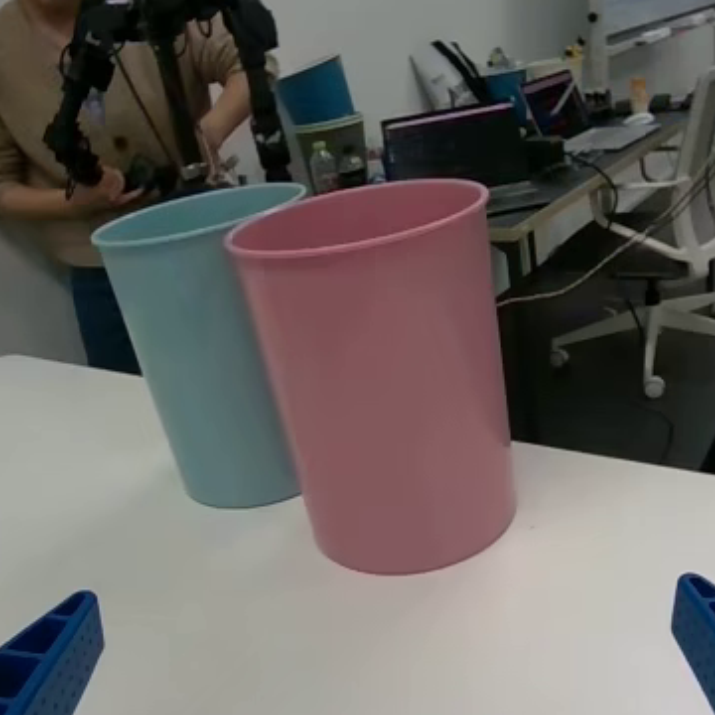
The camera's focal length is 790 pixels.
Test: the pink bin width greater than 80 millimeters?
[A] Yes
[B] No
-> [A] Yes
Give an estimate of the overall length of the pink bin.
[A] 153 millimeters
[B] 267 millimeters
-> [B] 267 millimeters
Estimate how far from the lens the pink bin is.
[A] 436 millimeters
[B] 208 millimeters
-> [A] 436 millimeters
